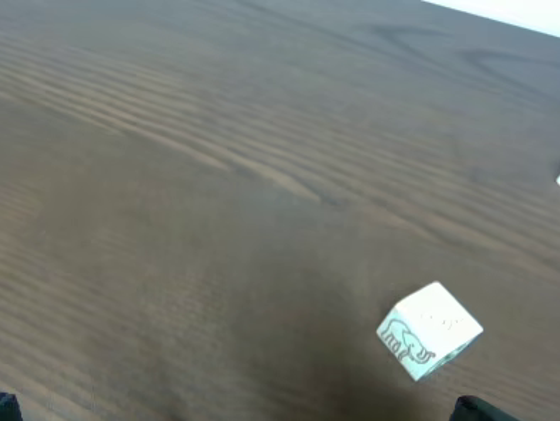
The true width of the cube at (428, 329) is 3.8 centimetres.
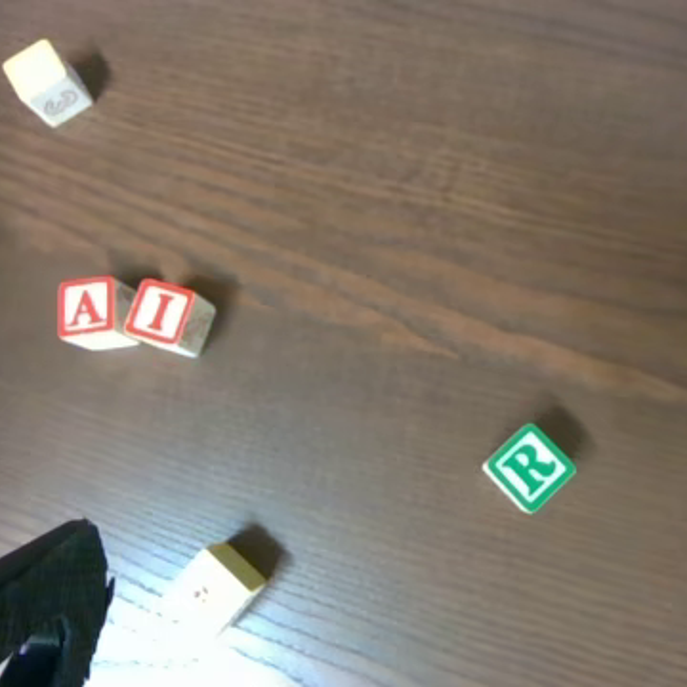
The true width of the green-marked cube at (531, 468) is 3.0 centimetres.
